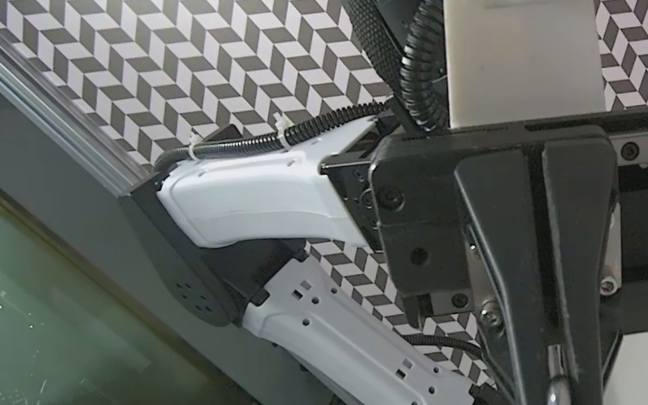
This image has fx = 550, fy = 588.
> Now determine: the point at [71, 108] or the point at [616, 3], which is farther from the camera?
the point at [71, 108]
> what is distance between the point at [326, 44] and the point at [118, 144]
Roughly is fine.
31 cm
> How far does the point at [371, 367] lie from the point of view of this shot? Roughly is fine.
47 cm
